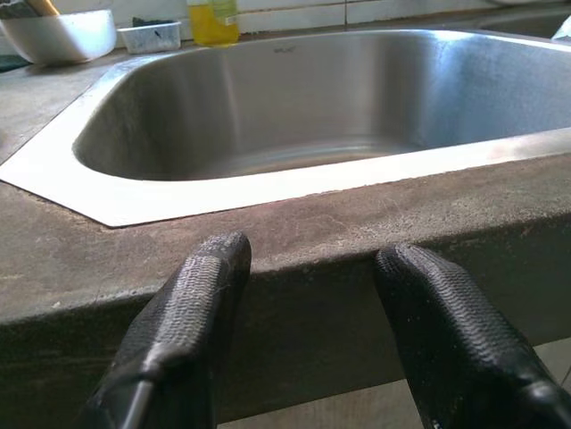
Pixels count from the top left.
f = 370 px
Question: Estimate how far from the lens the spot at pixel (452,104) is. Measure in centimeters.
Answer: 49.5

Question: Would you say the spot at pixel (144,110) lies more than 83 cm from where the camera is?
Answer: No

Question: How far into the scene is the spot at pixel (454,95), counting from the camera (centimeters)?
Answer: 49.0

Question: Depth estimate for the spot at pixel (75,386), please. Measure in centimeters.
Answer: 11.3

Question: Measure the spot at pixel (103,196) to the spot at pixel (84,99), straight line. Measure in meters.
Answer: 0.204

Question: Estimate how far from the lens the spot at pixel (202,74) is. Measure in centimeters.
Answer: 51.1

